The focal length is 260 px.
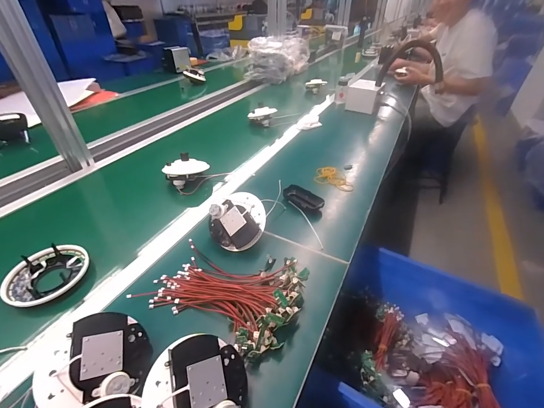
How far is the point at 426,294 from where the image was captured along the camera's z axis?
78.1cm

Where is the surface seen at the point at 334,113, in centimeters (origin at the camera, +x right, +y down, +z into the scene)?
(27.4, -39.6, 115.7)

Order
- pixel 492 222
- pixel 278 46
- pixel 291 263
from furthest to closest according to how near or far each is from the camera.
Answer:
pixel 492 222, pixel 278 46, pixel 291 263

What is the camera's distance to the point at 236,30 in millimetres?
2284

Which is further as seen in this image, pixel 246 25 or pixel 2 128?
pixel 246 25

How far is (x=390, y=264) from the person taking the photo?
791 millimetres

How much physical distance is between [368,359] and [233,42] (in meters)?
2.514

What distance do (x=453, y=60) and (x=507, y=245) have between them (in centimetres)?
104.6

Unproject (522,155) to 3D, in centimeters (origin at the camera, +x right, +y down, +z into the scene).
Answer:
(196.1, -38.1, 207.3)

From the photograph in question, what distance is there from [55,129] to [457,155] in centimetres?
236.2

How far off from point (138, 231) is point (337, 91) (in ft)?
3.680

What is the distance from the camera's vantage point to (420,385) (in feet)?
2.351

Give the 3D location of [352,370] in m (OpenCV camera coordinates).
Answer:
(0.196, 0.404, 0.641)

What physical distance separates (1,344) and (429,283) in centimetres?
96.5

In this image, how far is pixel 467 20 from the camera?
1.247 meters

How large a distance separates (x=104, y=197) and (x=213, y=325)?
0.749m

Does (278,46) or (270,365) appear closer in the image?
(270,365)

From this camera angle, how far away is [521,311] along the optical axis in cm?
65.8

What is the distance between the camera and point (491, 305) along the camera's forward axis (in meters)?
0.711

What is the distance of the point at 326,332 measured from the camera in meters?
0.697

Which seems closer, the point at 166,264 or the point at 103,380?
the point at 103,380

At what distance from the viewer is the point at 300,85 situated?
5.689ft

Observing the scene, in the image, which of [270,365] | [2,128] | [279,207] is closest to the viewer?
[270,365]
